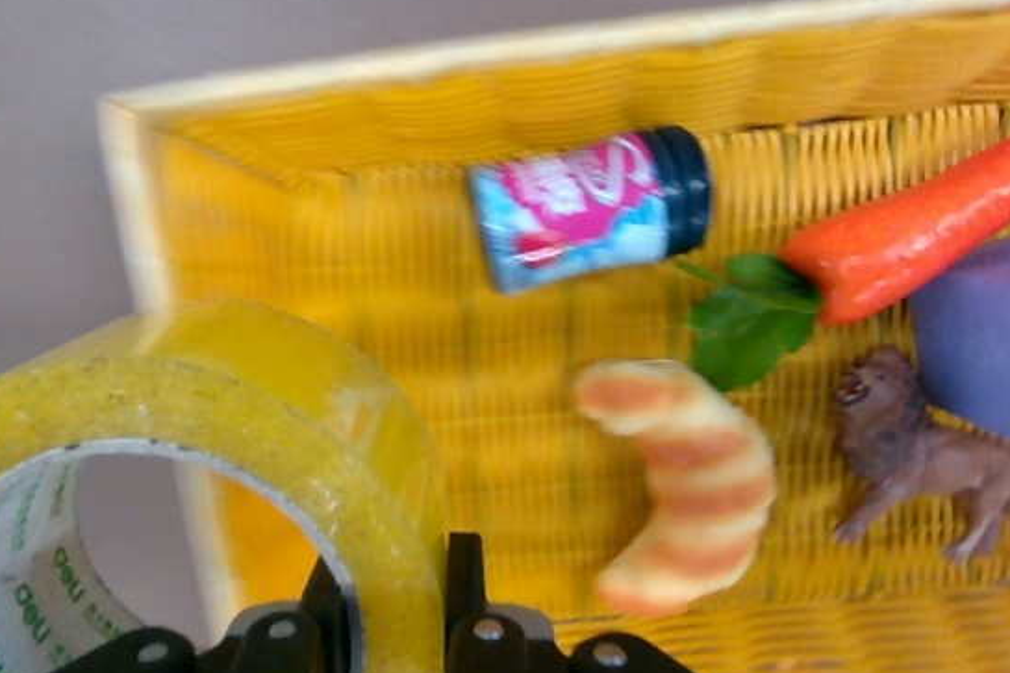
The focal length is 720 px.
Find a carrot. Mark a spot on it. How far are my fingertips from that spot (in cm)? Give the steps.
Where the fingertips would meet: at (408, 577), depth ~ 16.4 cm
Carrot: at (868, 256), depth ~ 25.6 cm
Ahead = object depth - fingertip depth = 25.6 - 16.4 = 9.2 cm
Right of the fingertips ~ 15.9 cm
Down from the fingertips ~ -8.1 cm
Straight-line distance = sqrt(ahead**2 + right**2 + down**2) = sqrt(9.2**2 + 15.9**2 + (-8.1)**2) = 20.1 cm
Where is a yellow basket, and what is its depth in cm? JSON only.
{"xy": [299, 188], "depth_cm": 29.2}
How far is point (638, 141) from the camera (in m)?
0.250
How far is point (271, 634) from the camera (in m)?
0.116
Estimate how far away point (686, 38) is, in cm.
20.7
